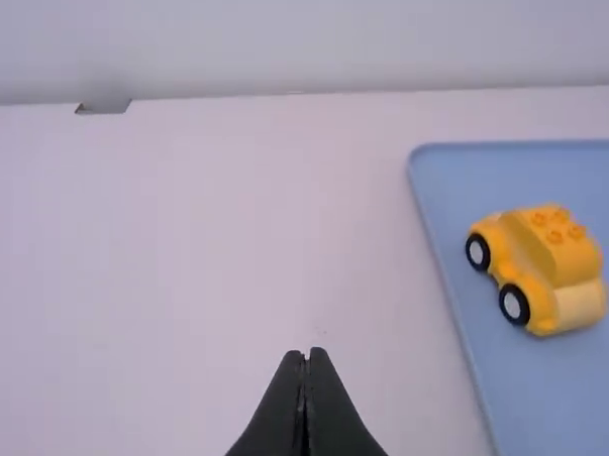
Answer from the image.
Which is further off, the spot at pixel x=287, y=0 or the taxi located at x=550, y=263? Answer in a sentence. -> The spot at pixel x=287, y=0 is deeper.
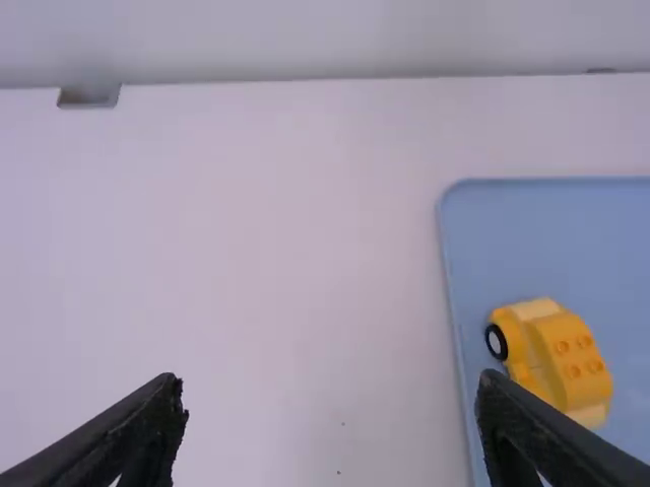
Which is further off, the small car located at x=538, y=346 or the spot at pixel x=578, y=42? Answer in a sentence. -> The spot at pixel x=578, y=42 is deeper.
